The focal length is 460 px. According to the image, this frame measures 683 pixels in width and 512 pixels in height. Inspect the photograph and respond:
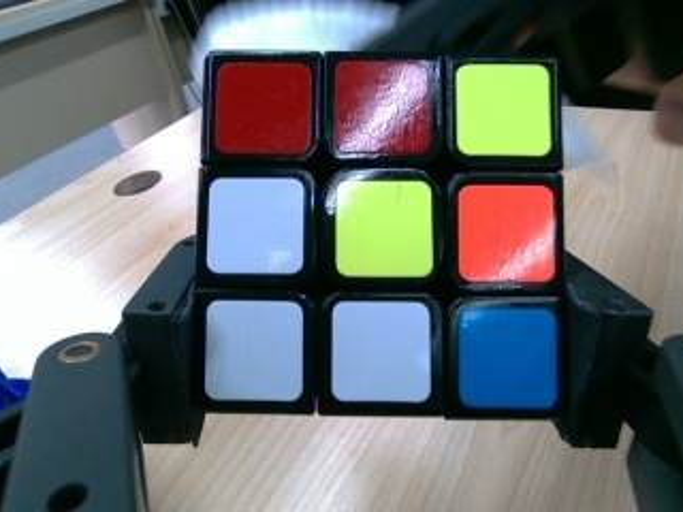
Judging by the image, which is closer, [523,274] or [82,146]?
[523,274]

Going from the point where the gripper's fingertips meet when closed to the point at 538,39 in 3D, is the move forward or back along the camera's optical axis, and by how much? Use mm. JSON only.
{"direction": "forward", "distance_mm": 28}

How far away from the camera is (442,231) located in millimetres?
81

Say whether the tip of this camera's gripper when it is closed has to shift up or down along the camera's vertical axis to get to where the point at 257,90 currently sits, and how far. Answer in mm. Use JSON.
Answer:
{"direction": "up", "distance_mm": 31}

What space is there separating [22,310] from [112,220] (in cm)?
11.1

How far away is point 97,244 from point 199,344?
0.345 metres

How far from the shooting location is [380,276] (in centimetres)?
8.0

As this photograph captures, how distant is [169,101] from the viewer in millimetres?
1840

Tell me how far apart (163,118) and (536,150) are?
2073 millimetres

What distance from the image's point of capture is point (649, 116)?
408 mm

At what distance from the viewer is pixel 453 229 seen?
0.265ft

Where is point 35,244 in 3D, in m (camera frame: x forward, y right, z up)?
(0.387, -0.268, 0.010)

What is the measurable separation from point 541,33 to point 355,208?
9.8cm

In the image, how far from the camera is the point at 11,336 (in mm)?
296

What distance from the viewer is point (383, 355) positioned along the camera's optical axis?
0.080 meters

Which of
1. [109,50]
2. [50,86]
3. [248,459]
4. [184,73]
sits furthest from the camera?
[184,73]

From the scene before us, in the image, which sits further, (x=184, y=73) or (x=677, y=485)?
(x=184, y=73)

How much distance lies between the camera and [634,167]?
0.353 m

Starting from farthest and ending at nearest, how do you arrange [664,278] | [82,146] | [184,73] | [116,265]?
[82,146], [184,73], [116,265], [664,278]

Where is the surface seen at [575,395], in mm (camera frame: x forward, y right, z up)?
(79, 39, -23)

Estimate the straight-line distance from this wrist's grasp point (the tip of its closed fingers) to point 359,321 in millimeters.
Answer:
34

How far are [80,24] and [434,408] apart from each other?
1.801 metres

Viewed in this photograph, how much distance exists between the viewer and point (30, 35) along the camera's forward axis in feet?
4.376

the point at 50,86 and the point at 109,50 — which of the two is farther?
the point at 109,50

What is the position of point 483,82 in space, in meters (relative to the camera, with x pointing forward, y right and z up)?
(0.081, 0.024, 0.030)

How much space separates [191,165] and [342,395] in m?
0.432

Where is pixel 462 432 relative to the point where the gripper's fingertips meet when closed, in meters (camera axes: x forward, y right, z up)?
(0.096, 0.050, -0.076)
